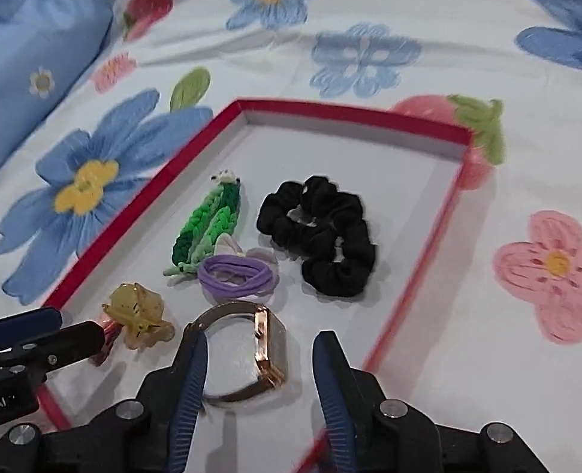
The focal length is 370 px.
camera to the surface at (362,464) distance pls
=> 0.065 metres
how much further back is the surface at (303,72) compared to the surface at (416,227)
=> 0.140 metres
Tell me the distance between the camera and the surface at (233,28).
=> 0.402 metres
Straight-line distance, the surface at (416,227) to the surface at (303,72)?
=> 0.223 metres
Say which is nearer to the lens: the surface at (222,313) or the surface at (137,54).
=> the surface at (222,313)
